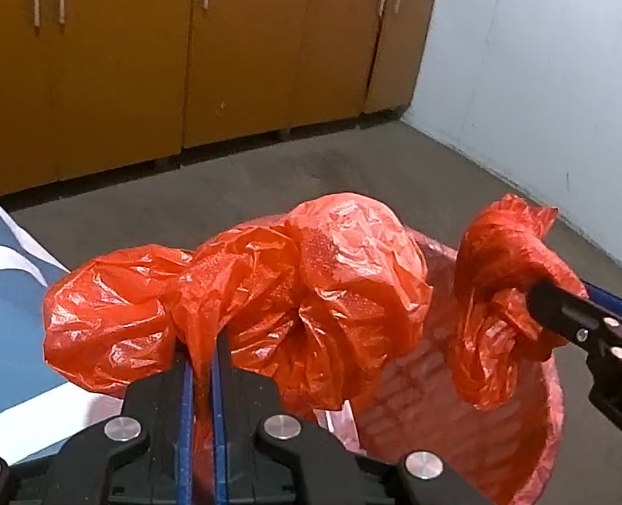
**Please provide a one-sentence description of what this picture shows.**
Black gripper jaws hold a crumpled orange-red plastic bag above a reddish container, with another piece of similar plastic at the right and brown cabinets along the wall behind.

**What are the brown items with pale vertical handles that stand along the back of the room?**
Cabinets

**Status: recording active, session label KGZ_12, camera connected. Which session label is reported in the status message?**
KGZ_12

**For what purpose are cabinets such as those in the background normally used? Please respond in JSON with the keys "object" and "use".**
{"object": "cabinet", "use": "storing household items"}

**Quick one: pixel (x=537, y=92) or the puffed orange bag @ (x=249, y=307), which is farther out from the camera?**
Pixel (x=537, y=92) is the more distant one.

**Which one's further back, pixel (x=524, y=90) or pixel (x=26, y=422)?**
Pixel (x=524, y=90) is the more distant one.

